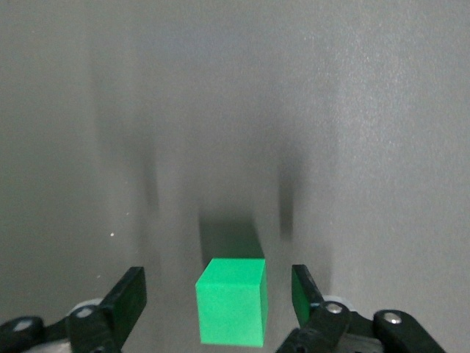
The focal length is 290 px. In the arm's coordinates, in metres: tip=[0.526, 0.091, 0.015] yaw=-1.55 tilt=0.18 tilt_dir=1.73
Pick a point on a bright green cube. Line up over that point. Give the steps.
Bright green cube: at (230, 287)
Going straight down, the gripper lands at: (219, 287)
Error right in the image ≈ 0.011 m
Error up in the image ≈ 0.010 m
Image right, in the arm's axes = (cos(yaw), sin(yaw)) = (cos(-1.55), sin(-1.55)) = (0.021, -1.000)
Image up, in the arm's axes = (-sin(yaw), cos(yaw)) = (1.000, 0.021)
Move = error right · image right + error up · image up = 0.011 · (0.021, -1.000) + 0.010 · (1.000, 0.021) = (0.010, -0.011) m
New position = tip + move = (0.526, 0.091) + (0.010, -0.011) = (0.536, 0.080) m
Length of the move = √(0.010² + (-0.011)²) = 0.015 m
Already lined up (within 0.02 m)? 0.015 < 0.02, so yes
